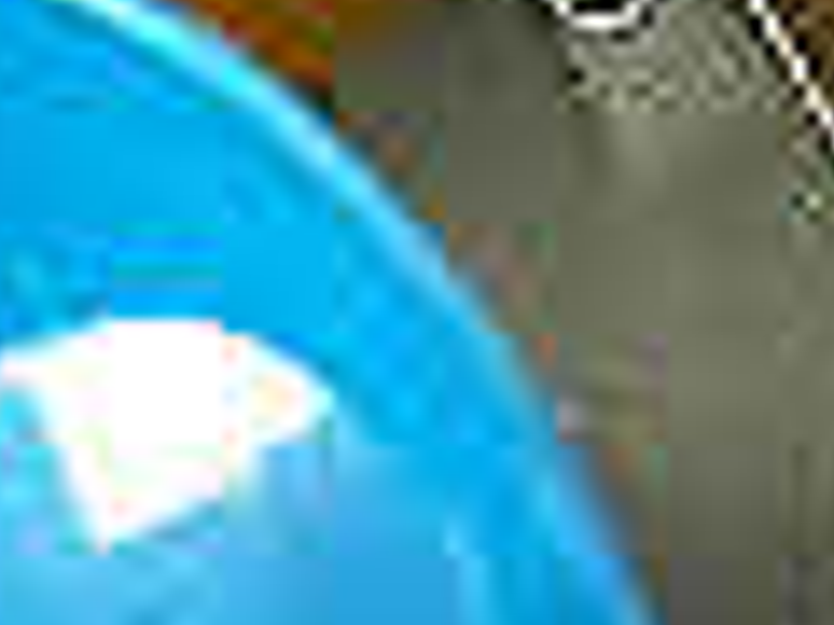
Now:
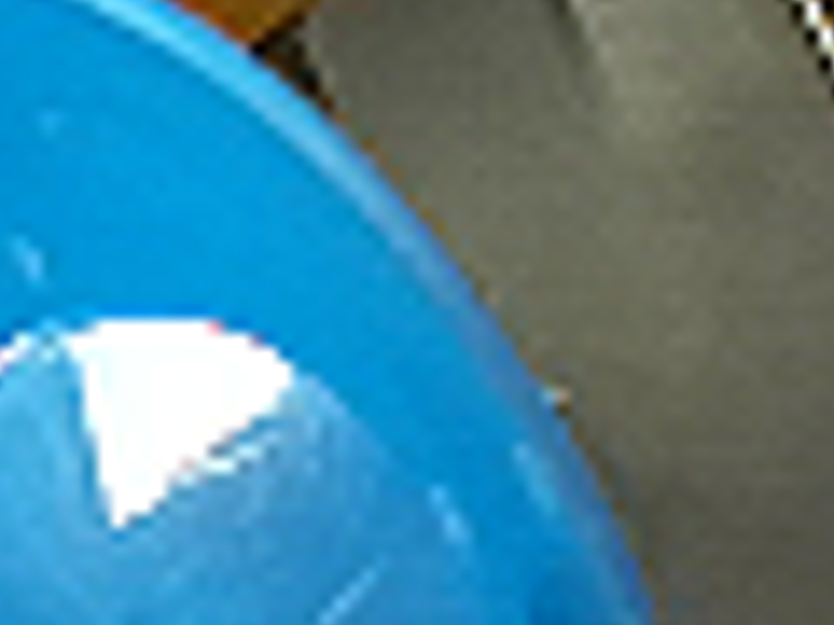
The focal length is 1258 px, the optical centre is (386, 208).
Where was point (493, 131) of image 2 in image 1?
[503, 177]
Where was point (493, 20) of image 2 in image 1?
[500, 75]
